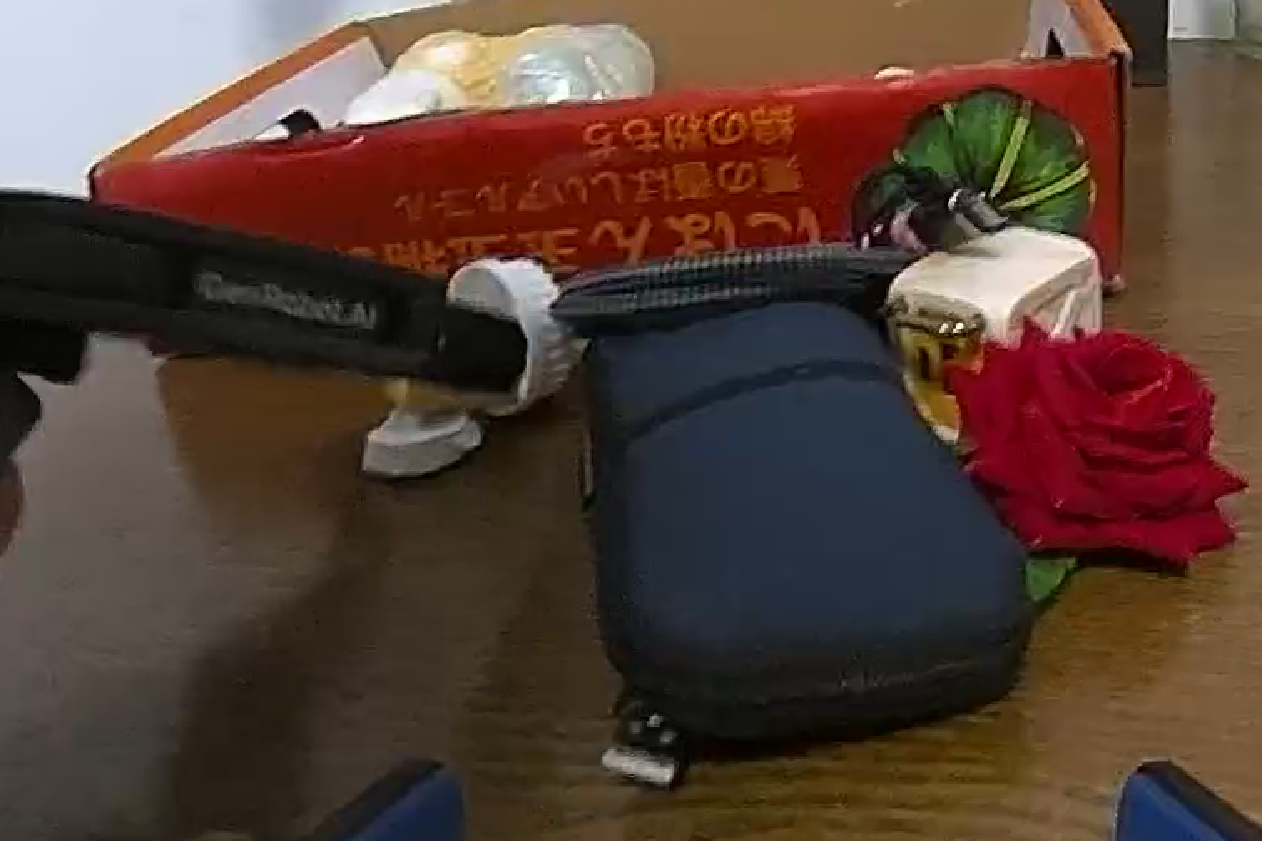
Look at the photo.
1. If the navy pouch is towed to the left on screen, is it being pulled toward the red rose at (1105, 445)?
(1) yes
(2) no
2
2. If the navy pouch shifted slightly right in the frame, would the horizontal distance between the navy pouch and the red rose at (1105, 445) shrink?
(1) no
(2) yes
2
